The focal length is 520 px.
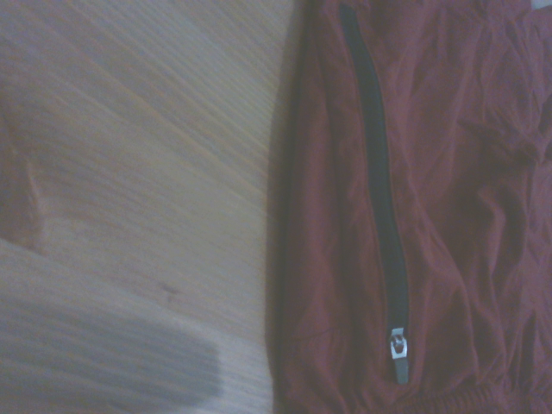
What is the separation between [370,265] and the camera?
0.197m

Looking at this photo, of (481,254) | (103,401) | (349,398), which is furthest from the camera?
(481,254)

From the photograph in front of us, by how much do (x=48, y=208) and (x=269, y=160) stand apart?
0.086 m

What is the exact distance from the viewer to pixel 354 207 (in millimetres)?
199

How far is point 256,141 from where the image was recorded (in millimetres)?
193

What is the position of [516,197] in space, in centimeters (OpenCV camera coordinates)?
(13.3, -0.8, 28.9)

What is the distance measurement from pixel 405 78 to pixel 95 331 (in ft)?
0.624

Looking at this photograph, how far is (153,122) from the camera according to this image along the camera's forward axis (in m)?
0.161

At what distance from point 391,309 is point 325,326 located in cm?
2.6

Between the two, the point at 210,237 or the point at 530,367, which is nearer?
the point at 210,237

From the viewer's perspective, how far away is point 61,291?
13.4cm

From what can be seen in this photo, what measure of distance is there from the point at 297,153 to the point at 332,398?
91mm

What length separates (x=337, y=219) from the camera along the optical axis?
0.654 feet

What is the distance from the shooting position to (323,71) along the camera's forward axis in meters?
0.211

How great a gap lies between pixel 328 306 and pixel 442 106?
0.482 ft

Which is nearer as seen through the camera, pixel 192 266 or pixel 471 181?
pixel 192 266

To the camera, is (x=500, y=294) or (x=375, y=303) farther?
(x=500, y=294)

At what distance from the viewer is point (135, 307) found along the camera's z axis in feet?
0.487

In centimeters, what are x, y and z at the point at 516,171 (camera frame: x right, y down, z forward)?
(13.7, -2.4, 29.7)

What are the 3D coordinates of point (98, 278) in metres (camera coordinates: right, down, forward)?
(-0.047, 0.018, 0.142)

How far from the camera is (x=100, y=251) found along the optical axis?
143 mm

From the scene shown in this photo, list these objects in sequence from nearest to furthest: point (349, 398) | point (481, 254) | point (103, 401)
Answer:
point (103, 401)
point (349, 398)
point (481, 254)

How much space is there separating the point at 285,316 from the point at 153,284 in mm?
55
